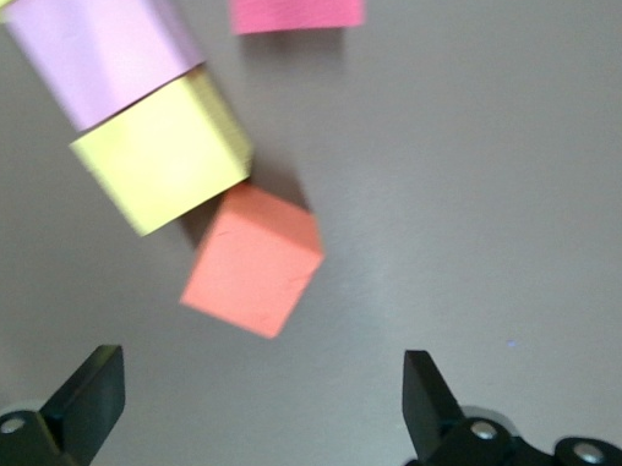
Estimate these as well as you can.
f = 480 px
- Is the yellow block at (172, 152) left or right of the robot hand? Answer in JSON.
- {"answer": "left"}
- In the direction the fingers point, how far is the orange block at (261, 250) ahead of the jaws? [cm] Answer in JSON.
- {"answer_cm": 9.9}
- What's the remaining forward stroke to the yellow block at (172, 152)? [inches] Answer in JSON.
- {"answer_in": 3.2}
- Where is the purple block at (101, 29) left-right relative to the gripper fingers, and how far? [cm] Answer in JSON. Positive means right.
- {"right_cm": -7.8}
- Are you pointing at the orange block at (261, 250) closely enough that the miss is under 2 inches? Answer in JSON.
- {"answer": true}
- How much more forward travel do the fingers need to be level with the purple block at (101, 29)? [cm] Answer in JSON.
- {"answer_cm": 6.3}
